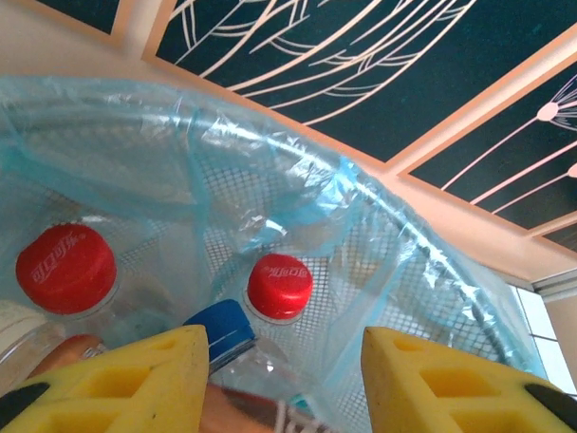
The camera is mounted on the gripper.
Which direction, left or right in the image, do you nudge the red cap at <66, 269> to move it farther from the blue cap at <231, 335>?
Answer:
Left
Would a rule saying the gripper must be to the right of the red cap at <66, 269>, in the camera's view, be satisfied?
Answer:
Yes
